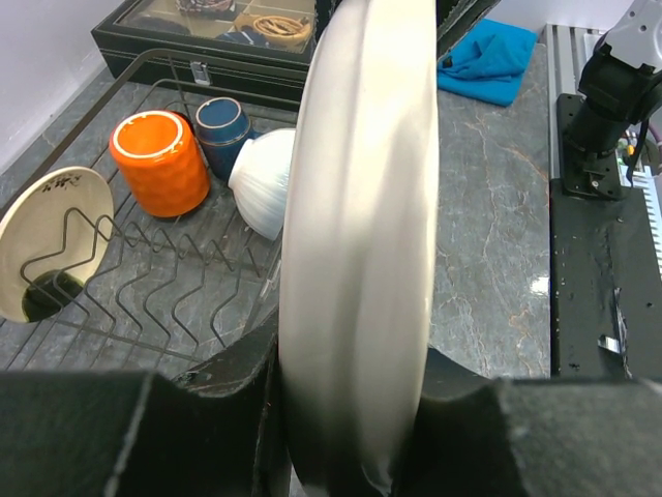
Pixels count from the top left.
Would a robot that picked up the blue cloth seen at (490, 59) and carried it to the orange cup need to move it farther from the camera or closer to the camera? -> closer
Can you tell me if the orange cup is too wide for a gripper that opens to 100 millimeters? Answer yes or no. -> no
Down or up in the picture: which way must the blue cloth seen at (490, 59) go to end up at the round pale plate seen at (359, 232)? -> down
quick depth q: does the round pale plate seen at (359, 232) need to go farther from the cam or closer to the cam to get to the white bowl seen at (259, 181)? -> farther
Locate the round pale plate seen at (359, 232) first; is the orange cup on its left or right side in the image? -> left
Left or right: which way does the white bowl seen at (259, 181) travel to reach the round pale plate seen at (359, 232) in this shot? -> right
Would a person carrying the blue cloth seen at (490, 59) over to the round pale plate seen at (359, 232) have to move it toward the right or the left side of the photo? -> left
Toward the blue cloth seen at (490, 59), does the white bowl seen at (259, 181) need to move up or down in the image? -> up
